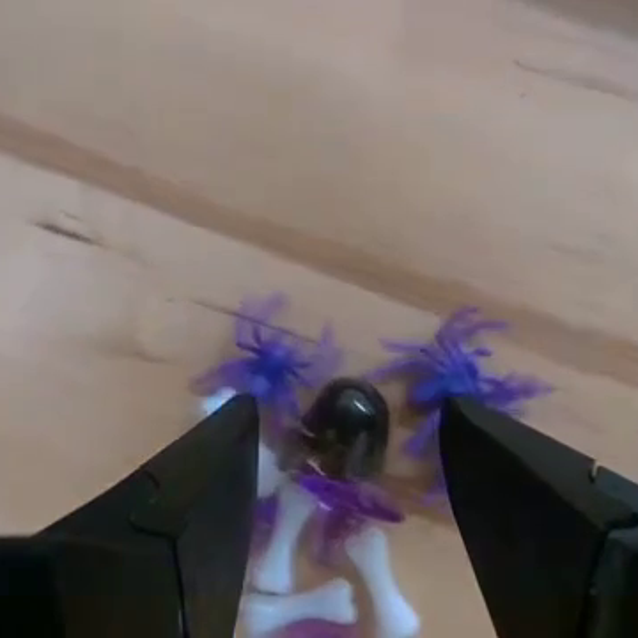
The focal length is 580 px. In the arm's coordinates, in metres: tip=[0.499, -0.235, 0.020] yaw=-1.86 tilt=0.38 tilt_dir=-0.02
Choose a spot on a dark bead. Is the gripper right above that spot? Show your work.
Dark bead: pixel (346, 422)
Where the gripper would land: (359, 407)
Offset right in the image: about -0.002 m
Offset up in the image: about -0.003 m
Image right, in the arm's axes = (cos(yaw), sin(yaw)) = (cos(-1.86), sin(-1.86)) = (-0.285, -0.958)
Image up, in the arm's axes = (-sin(yaw), cos(yaw)) = (0.958, -0.285)
Move = offset right * image right + offset up * image up = -0.002 * (-0.285, -0.958) + (-0.003) * (0.958, -0.285) = (-0.002, 0.003) m
Target = tip + move = (0.499, -0.235) + (-0.002, 0.003) = (0.497, -0.232) m
Distance to move = sqrt((-0.002)^2 + 0.003^2) = 0.004 m
Lined up (within 0.02 m)? 0.004 < 0.02, so yes
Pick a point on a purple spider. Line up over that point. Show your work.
Purple spider: pixel (282, 364)
Where the gripper would land: (359, 407)
Offset right in the image: about -0.017 m
Offset up in the image: about 0.008 m
Image right, in the arm's axes = (cos(yaw), sin(yaw)) = (cos(-1.86), sin(-1.86)) = (-0.285, -0.958)
Image up, in the arm's axes = (-sin(yaw), cos(yaw)) = (0.958, -0.285)
Move = offset right * image right + offset up * image up = -0.017 * (-0.285, -0.958) + 0.008 * (0.958, -0.285) = (0.013, 0.014) m
Target = tip + move = (0.499, -0.235) + (0.013, 0.014) = (0.512, -0.221) m
Distance to move = sqrt(0.013^2 + 0.014^2) = 0.019 m
Lined up before moving (within 0.02 m)? 0.019 < 0.02, so yes
